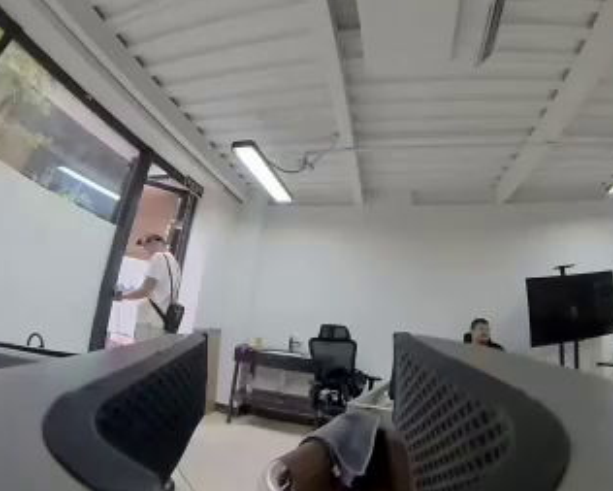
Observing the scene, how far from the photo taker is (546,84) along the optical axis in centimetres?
170.7

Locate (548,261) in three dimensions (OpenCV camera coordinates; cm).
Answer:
(300.8, 32.4, 313.7)

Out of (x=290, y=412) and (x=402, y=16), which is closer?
(x=402, y=16)

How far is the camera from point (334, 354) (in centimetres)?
308.1

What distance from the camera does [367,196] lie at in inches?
152.74

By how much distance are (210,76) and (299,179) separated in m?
1.71

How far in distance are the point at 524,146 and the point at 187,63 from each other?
3264mm

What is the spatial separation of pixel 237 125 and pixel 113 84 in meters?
1.20

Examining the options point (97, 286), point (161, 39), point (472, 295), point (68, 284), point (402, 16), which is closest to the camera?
point (402, 16)

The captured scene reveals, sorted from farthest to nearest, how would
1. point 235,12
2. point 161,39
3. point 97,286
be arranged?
point 97,286 → point 161,39 → point 235,12

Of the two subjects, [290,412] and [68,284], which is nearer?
[68,284]

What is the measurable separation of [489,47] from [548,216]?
10.083ft

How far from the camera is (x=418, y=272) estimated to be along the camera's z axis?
3.52 metres

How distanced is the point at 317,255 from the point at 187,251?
1.64m

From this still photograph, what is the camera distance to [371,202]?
151.52 inches

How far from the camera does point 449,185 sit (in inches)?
138.01

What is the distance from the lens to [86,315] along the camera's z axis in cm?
228.0

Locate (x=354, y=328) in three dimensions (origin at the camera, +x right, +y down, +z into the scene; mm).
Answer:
(565, 1009, 3545)

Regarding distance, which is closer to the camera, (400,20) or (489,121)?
(400,20)

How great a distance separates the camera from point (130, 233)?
102.75 inches

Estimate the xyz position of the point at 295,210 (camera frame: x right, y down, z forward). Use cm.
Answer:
(-14.8, -48.0, 405.4)

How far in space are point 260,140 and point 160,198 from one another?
4.356ft

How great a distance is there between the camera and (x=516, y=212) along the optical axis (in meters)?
3.37
